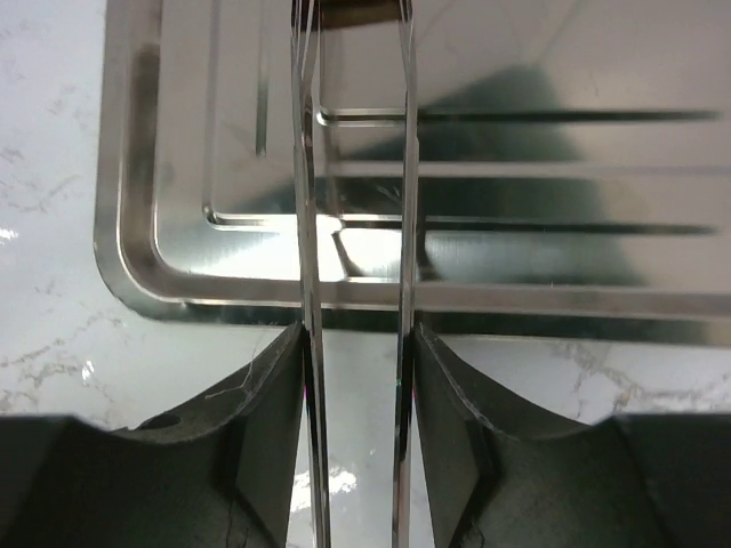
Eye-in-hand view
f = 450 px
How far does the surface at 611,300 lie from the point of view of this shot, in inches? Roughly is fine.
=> 7 in
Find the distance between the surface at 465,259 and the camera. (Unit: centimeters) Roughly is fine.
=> 18 cm
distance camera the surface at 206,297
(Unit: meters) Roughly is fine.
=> 0.18 m
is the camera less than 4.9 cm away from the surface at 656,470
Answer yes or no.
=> Yes
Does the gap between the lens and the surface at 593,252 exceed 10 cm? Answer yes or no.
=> Yes
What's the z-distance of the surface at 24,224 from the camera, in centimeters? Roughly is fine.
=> 20 cm
